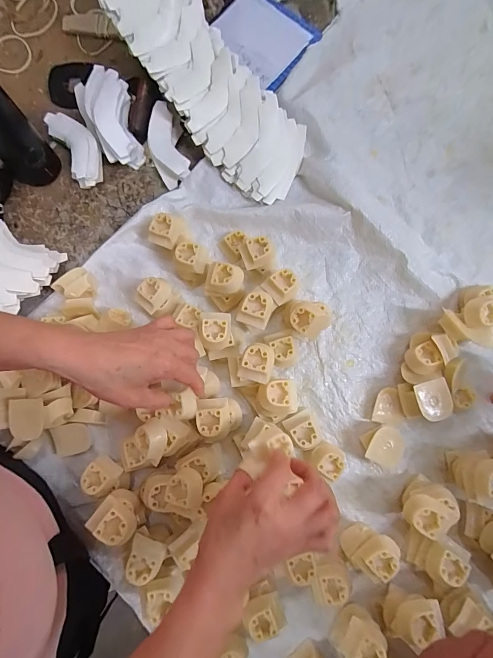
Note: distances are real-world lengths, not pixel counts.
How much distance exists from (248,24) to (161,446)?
2.066ft

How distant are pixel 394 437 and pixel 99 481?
35.7 cm

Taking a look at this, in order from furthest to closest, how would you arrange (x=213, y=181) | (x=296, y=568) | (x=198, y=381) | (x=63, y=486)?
(x=213, y=181) → (x=63, y=486) → (x=296, y=568) → (x=198, y=381)

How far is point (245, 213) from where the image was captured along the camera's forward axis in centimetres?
48.1

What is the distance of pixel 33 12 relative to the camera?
56.8cm

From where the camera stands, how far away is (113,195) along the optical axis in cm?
50.8

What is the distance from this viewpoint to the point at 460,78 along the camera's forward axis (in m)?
0.531

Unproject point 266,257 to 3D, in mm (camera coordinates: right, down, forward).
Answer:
(26, -93, 440)

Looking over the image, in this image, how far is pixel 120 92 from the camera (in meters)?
0.483

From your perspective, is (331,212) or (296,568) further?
(331,212)

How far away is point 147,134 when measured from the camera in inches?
19.75

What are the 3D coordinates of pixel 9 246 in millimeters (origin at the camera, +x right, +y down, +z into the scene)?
(-328, -114, 468)

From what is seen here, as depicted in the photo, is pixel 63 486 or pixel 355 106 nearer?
pixel 63 486

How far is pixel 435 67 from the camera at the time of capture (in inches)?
20.96

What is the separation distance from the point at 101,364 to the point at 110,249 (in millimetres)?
251

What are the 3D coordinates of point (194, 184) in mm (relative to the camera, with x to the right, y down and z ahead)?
(-77, -214, 498)

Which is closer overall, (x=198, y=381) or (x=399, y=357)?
(x=198, y=381)

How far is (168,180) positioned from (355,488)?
0.496m

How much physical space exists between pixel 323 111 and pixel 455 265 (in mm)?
294

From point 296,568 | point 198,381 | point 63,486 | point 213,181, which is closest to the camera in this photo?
point 198,381

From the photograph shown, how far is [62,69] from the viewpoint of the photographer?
0.534 m

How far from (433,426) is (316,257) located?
0.908 ft

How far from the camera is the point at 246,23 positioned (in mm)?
524
